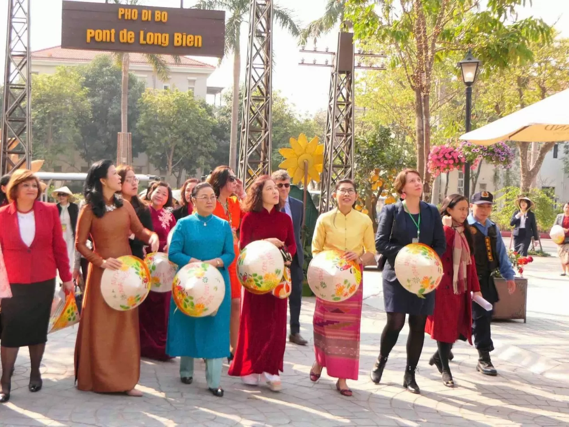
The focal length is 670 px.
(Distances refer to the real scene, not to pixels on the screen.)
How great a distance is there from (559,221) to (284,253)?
10.6 metres

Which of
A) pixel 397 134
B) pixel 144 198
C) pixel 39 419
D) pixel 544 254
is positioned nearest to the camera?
pixel 39 419

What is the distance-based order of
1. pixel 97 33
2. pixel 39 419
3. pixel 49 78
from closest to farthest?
1. pixel 39 419
2. pixel 97 33
3. pixel 49 78

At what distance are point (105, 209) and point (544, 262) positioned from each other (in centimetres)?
1641

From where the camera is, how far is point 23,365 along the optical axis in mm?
6120

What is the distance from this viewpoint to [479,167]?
4673 cm

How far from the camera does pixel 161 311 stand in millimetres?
6616

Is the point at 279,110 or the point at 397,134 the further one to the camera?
the point at 279,110

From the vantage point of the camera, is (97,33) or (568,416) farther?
(97,33)

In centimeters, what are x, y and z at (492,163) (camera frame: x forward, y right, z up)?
(1199, 372, 89)

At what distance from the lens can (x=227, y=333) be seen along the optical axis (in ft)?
17.5

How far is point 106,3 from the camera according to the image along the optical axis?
38.7 ft

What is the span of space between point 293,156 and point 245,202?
15.6ft

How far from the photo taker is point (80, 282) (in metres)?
7.08

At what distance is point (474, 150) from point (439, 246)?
20.7 feet

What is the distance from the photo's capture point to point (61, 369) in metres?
6.02

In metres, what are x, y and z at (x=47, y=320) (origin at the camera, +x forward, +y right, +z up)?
(5.28, -1.87, -0.84)

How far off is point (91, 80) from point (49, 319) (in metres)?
55.2

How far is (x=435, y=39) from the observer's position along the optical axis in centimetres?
1406

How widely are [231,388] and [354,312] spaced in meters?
1.21

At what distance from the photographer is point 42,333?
5237mm

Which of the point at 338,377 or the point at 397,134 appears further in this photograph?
the point at 397,134

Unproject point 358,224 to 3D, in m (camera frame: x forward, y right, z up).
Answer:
(5.48, 0.60, -0.09)
